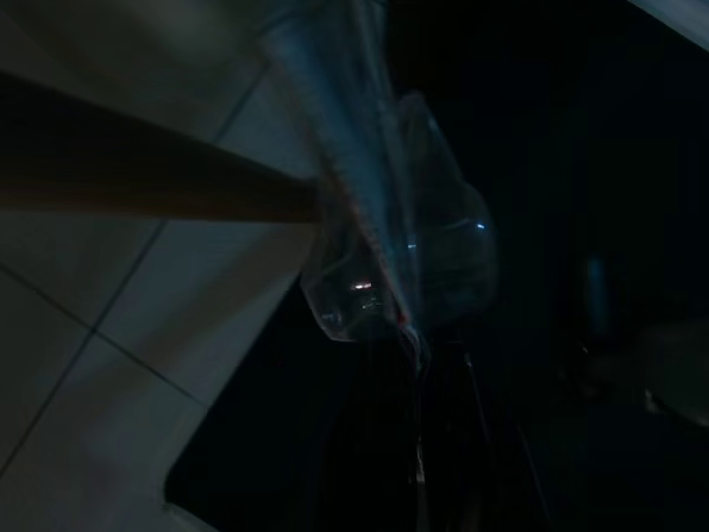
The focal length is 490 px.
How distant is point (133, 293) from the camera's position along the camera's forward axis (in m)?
0.64

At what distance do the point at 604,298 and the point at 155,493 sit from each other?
64.6cm

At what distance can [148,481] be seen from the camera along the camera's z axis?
2.136ft

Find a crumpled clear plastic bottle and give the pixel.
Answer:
(395,266)

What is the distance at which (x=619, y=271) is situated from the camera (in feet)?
1.97

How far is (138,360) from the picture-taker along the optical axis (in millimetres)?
646

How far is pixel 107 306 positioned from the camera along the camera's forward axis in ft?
2.12

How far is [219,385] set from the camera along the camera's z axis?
64.0cm

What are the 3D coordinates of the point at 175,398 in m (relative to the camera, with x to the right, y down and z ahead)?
(-0.239, 0.177, 0.645)

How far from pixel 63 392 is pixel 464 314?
71.5 cm

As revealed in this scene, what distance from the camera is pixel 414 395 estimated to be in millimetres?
80

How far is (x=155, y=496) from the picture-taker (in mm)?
650

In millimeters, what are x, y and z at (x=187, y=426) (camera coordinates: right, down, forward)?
(-224, 215, 645)
